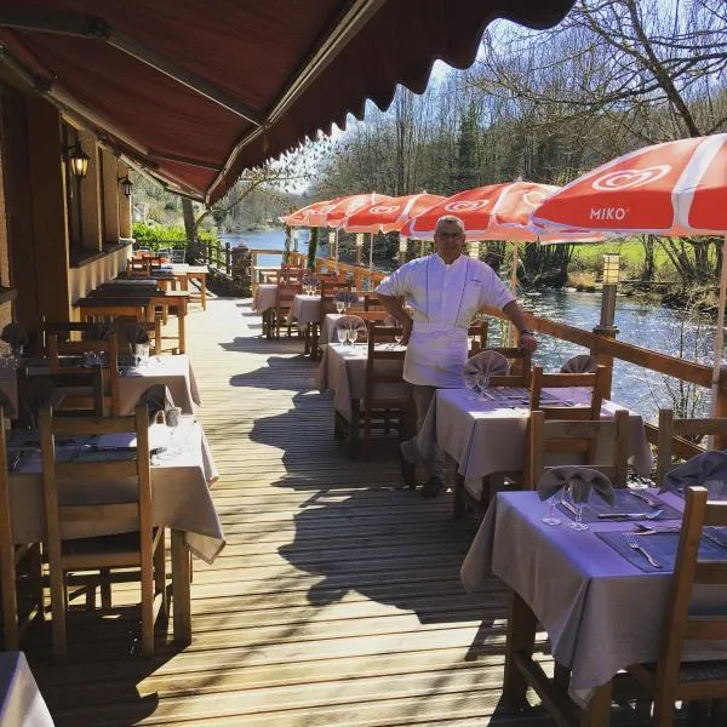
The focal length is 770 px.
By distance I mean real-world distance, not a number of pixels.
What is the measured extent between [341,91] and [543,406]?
2636 mm

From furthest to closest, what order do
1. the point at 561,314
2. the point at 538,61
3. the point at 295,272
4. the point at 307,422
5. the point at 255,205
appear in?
the point at 255,205, the point at 561,314, the point at 295,272, the point at 538,61, the point at 307,422

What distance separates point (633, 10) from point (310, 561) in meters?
6.68

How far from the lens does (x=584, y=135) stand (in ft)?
31.1

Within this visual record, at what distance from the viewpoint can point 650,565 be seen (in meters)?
2.38

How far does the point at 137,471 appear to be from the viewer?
299cm

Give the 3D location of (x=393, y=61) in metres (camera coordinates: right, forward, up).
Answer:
(0.07, 1.86, 0.73)

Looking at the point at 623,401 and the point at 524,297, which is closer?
the point at 623,401

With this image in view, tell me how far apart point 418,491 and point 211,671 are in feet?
8.21

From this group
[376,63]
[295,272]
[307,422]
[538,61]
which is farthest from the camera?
[295,272]

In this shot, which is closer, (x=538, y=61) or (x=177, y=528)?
(x=177, y=528)

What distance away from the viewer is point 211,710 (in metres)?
2.90

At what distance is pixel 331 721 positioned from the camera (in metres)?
2.86

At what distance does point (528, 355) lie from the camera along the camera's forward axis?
5.05 meters

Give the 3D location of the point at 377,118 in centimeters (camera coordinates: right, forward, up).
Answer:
(72, 4022, 1274)

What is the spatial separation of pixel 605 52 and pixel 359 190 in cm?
3058

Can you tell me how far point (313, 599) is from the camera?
3.83 meters

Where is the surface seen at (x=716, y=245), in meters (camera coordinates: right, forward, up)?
(4.96, 10.87, 1.66)

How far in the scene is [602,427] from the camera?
3.17 metres

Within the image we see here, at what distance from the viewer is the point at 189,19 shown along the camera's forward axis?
2391 millimetres

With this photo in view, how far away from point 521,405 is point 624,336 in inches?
473

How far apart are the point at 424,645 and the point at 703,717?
114 centimetres
